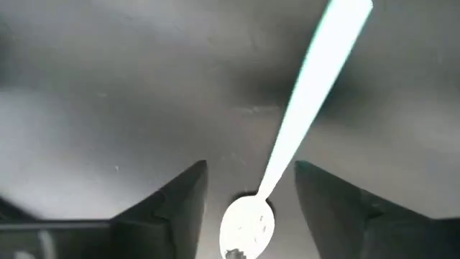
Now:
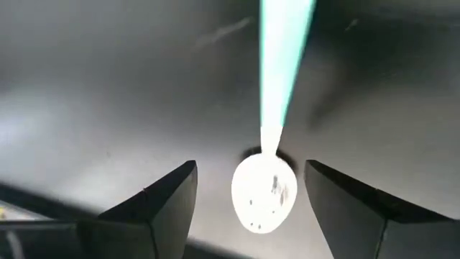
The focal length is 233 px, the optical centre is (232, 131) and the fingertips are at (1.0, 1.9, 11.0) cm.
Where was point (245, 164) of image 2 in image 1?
[239, 201]
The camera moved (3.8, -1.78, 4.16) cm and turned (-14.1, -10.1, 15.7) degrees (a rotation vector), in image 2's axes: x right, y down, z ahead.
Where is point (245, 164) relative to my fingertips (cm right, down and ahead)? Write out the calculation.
Match in image 1: (239, 201)
Lens distortion: small
Corrected for the turn = (239, 201) rotated by (14.1, 10.1, -15.7) degrees = (290, 133)
Shift in x = 290 - 245 = 45 px
Pixels from centre = 290 - 232 = 58 px
Depth = (focal length * move right - pixels from centre * move ahead) / shift = (233 * 3.8 - 58 * 4.16) / 45 = (885.4 - 241.28) / 45 = 644.12 / 45 = 14.3 cm
Right of the camera = (x - centre x) * depth / focal length = (245 - 232) * 14.3 / 233 = 0.8 cm
Down from the camera = (y - centre y) * depth / focal length = (164 - 131) * 14.3 / 233 = 2.0 cm
From the fingertips = (right, down, depth) - fingertips = (0.8, 2.0, 14.3) - (1.0, 1.9, 11.0) = (-0.2, 0.1, 3.3) cm
Between the fingers? no
